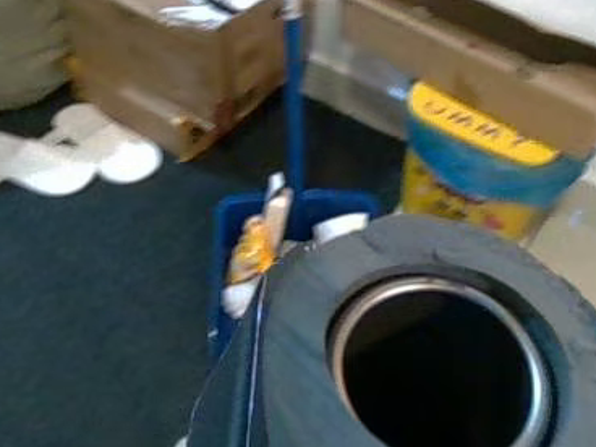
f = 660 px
From the lens, the spot at pixel (x=452, y=230) is about 7cm away.
From the lens, the spot at pixel (x=420, y=180) is about 103cm away.
The camera sees the spot at pixel (x=402, y=34) at a depth of 94cm.
From where the picture was taken, the spot at pixel (x=191, y=154) is about 119cm away.
The estimated distance from the spot at pixel (x=452, y=230) to the spot at pixel (x=420, y=180) is 98cm.
